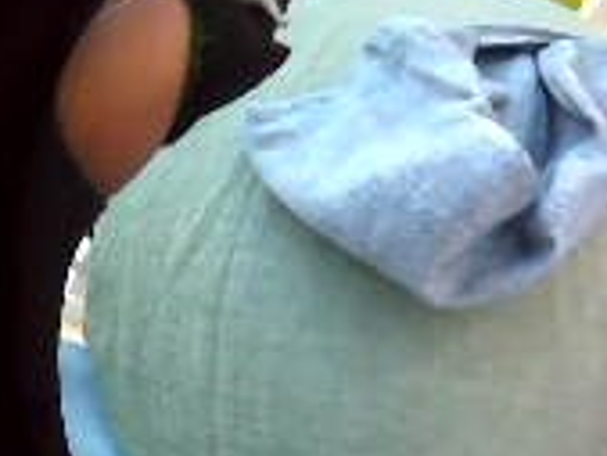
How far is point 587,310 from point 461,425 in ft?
0.344

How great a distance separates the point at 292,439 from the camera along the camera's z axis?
12.5 centimetres

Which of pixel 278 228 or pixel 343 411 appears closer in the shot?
pixel 343 411

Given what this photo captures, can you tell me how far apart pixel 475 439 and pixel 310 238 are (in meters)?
0.135

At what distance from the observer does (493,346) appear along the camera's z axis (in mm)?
117

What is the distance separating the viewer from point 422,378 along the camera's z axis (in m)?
0.121

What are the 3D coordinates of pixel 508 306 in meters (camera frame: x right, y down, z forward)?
(0.104, 0.042, 0.123)

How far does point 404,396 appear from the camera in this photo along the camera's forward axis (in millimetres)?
120

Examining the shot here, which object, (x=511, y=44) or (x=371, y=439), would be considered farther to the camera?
(x=511, y=44)

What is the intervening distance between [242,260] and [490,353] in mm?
142

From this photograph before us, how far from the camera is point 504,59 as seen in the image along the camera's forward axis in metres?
0.188

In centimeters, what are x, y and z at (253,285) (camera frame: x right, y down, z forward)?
(-2.8, 2.8, 16.1)

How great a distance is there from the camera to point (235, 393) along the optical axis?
141mm

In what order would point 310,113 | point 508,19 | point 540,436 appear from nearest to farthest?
point 540,436 < point 310,113 < point 508,19

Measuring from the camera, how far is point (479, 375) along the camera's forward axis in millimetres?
113

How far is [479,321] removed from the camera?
0.125 metres

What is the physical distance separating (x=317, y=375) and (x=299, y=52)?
0.794 ft

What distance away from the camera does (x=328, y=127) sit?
0.504 feet

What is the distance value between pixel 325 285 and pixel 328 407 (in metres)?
0.060

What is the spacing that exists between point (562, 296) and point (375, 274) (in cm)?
11.1

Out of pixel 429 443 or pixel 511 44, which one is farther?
pixel 511 44

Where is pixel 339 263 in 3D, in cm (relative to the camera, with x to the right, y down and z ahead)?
(1.9, 1.8, 15.5)

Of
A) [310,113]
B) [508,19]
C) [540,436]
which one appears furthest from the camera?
[508,19]
